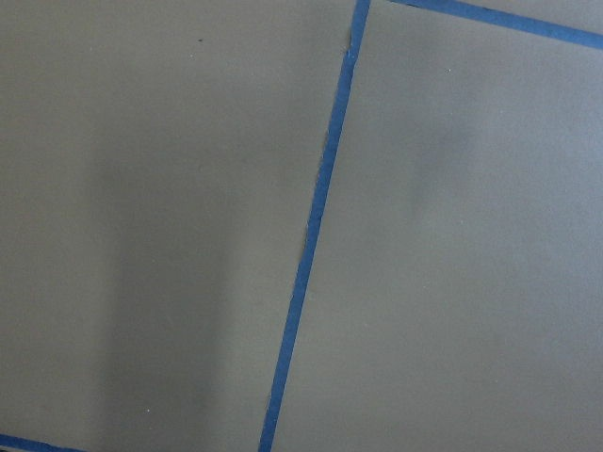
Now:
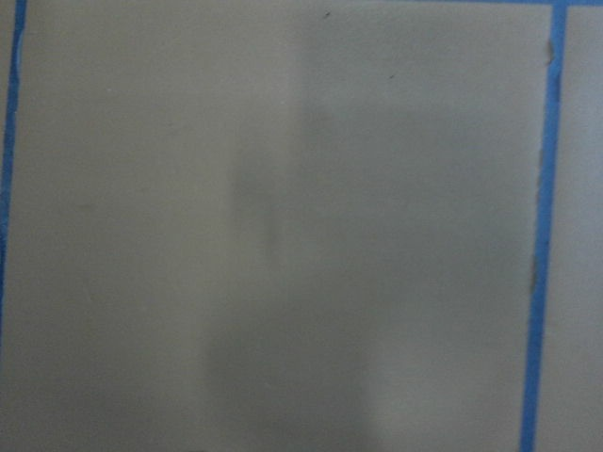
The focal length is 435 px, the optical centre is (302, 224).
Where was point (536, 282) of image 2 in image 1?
[308, 251]
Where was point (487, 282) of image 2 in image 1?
[266, 247]
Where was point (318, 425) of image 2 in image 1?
[102, 358]
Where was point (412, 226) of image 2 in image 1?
[205, 187]
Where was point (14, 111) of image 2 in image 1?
out of view
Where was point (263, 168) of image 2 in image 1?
[67, 111]
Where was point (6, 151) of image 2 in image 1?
out of view
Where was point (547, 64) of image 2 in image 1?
[344, 53]
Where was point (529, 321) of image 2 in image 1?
[298, 284]
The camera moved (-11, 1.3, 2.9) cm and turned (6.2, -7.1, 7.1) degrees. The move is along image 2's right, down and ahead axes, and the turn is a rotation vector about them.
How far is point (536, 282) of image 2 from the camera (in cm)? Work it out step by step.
Match in image 1: (308, 251)
Lens distortion: small
Corrected for the turn = (308, 251) rotated by (-6.2, 7.1, -7.1) degrees = (369, 295)
Disparity in x = 369 - 536 = -167 px
Pixels from centre = 369 - 302 = 67 px
Depth = (focal length · move right - pixels from centre · move ahead) / disparity = (435 · (-11) - 67 · 2.9) / (-167) = (-4785 - 194.3) / (-167) = -4979.3 / (-167) = 29.8 cm
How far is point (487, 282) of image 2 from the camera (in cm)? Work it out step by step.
Match in image 1: (266, 247)
Lens distortion: small
Corrected for the turn = (266, 247) rotated by (-6.2, 7.1, -7.1) degrees = (326, 295)
Disparity in x = 326 - 487 = -161 px
Pixels from centre = 326 - 302 = 24 px
Depth = (focal length · move right - pixels from centre · move ahead) / disparity = (435 · (-11) - 24 · 2.9) / (-161) = (-4785 - 69.6) / (-161) = -4854.6 / (-161) = 30.2 cm
